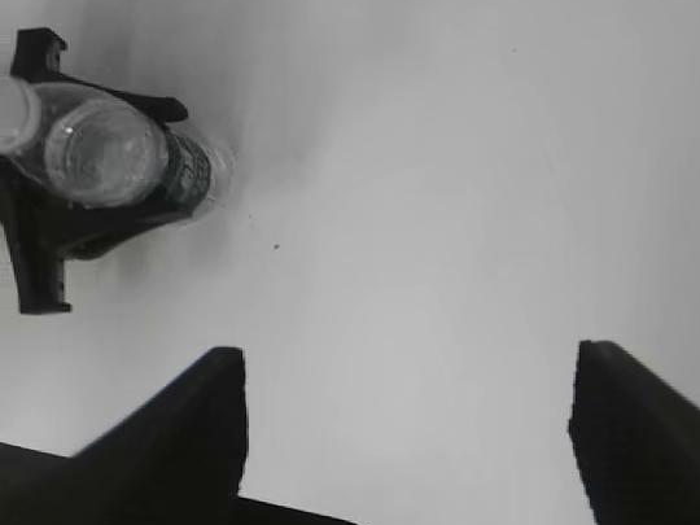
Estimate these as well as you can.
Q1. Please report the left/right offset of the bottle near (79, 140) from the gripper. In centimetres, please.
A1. 14.6 cm to the left

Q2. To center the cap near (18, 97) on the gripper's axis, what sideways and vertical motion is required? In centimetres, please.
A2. 15.4 cm to the left and 2.6 cm up

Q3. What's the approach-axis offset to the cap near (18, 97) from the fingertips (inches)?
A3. ~6.5 in

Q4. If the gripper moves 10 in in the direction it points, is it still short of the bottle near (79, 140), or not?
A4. no

